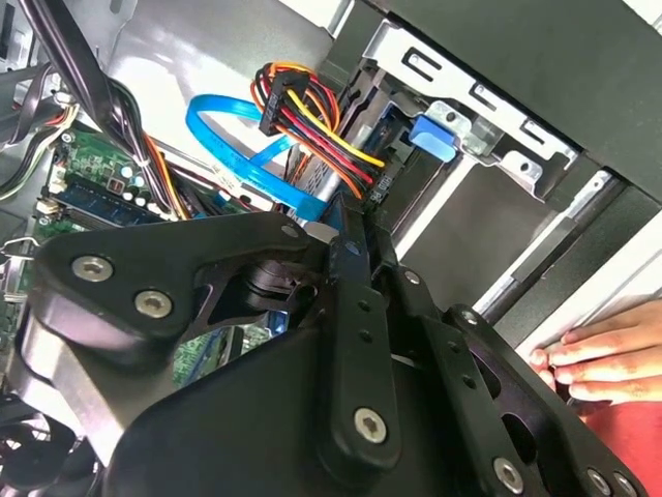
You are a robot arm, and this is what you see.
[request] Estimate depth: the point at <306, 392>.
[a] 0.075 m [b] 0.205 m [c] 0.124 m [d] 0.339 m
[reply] [a] 0.075 m
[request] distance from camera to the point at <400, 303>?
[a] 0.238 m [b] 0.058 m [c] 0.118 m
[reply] [c] 0.118 m
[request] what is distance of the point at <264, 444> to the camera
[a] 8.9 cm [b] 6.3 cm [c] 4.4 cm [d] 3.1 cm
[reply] [b] 6.3 cm
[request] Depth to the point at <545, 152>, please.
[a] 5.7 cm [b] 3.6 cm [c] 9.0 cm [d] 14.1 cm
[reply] [d] 14.1 cm
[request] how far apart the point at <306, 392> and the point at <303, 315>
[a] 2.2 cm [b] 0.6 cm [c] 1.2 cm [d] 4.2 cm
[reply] [d] 4.2 cm
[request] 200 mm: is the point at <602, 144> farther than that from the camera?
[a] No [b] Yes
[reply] [a] No
